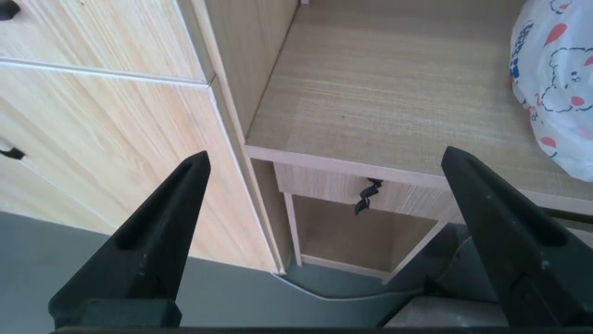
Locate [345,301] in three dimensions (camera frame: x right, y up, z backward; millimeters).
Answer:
(157, -405, -951)

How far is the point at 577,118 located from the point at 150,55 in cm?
42.3

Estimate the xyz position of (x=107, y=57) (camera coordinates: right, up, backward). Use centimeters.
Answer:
(-17.8, 10.8, -28.3)

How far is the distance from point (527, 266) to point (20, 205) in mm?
1099

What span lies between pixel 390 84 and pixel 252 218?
0.332m

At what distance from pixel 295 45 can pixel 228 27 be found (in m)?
0.209

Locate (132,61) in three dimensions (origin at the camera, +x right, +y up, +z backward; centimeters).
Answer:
(-15.3, 10.4, -28.1)

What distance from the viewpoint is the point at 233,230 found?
64.9 cm

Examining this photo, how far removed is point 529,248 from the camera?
0.080 m

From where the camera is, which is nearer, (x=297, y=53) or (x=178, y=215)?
(x=178, y=215)

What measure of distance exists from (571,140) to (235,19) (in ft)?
1.231

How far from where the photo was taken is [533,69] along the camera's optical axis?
35.0cm

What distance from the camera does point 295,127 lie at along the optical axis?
0.398 meters

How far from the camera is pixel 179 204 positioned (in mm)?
100

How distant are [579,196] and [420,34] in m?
0.318

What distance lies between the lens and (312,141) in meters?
0.386

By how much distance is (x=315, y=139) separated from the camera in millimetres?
388

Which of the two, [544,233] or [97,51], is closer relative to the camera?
[544,233]

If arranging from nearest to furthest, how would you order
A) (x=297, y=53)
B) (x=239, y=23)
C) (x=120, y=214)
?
(x=239, y=23), (x=297, y=53), (x=120, y=214)

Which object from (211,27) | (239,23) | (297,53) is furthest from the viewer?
(297,53)

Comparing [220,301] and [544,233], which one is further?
[220,301]

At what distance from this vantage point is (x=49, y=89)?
33.8 centimetres

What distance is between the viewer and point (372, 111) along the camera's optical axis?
0.410 m
